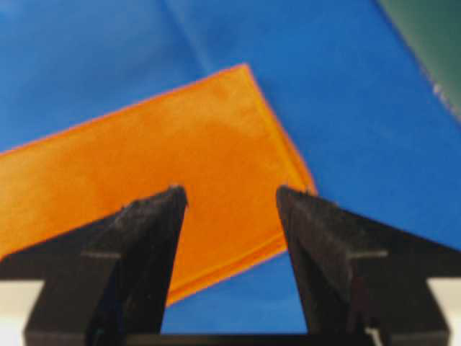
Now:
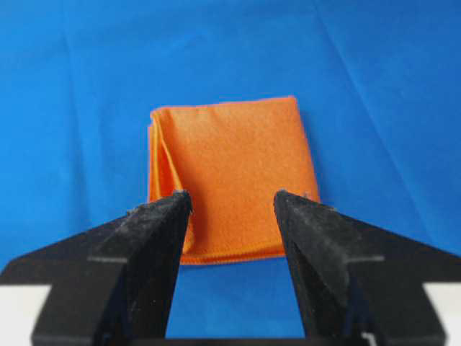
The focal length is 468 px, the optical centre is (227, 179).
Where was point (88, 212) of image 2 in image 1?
out of view
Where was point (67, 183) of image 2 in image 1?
out of view
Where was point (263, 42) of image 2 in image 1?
[85, 33]
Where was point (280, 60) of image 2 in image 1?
[109, 56]
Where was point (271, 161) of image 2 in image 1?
[106, 200]
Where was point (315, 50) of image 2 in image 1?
[152, 38]
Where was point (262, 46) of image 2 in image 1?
[85, 39]
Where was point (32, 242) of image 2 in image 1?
out of view
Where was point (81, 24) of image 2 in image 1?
out of view
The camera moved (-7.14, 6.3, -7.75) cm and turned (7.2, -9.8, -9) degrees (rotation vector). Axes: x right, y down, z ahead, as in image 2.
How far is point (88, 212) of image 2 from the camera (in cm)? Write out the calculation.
Match in image 1: out of view, so can't triangulate
Depth: about 40.9 cm
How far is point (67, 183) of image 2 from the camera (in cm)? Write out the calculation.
Match in image 1: out of view, so can't triangulate
Depth: about 42.6 cm
